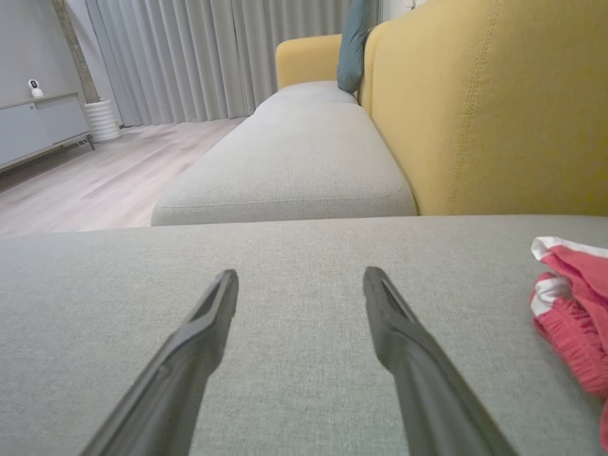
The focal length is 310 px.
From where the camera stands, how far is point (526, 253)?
0.329m

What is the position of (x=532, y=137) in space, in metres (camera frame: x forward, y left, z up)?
(0.470, -0.337, 0.133)

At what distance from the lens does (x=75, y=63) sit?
116.47 inches

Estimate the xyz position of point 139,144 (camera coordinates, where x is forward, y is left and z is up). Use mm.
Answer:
(2905, 1535, 772)

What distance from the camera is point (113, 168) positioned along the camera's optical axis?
2.218 metres

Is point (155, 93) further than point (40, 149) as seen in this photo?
Yes

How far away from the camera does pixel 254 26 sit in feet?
11.011

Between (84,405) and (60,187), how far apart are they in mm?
2270

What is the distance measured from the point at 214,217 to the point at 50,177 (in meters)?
2.287

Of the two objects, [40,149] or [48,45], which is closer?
[40,149]

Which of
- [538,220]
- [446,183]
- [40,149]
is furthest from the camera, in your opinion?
[40,149]

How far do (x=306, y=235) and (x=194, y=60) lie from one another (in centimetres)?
381.6

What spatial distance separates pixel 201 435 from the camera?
17.9 centimetres

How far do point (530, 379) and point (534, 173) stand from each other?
0.404m

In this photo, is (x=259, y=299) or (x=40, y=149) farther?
(x=40, y=149)

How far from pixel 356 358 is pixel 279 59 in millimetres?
2910

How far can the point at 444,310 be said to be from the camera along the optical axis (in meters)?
0.256

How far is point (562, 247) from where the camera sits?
0.229 m

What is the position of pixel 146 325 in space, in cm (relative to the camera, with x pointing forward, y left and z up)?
(26.6, 14.0, -8.7)

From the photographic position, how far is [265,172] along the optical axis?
0.690 m

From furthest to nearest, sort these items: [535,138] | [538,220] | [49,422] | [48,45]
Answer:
1. [48,45]
2. [535,138]
3. [538,220]
4. [49,422]

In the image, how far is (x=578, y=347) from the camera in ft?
0.596

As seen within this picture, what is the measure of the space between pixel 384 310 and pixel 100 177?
2.452 meters
